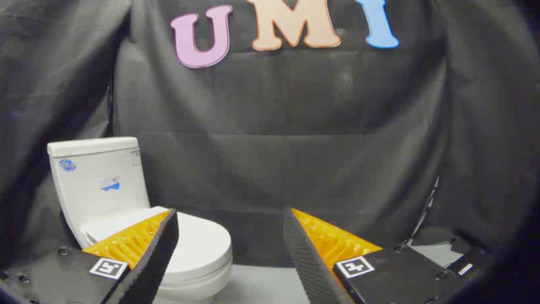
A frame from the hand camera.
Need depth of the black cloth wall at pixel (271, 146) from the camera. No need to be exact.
roughly 0.81 m

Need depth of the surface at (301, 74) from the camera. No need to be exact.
roughly 0.73 m

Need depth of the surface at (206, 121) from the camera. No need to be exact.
roughly 0.82 m

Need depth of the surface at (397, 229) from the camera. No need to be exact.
roughly 0.80 m

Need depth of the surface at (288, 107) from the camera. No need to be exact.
roughly 0.77 m

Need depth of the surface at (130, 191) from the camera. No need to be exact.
roughly 0.65 m

